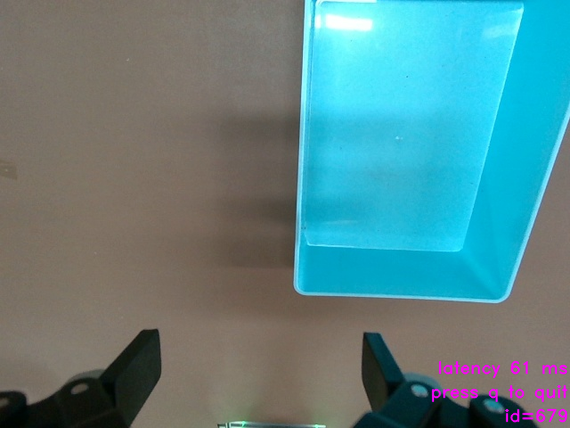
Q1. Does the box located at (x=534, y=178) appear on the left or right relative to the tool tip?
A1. right

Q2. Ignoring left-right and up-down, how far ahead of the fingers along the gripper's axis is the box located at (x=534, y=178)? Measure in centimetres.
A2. 19

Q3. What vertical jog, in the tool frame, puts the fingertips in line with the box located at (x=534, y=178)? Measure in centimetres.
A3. up by 8

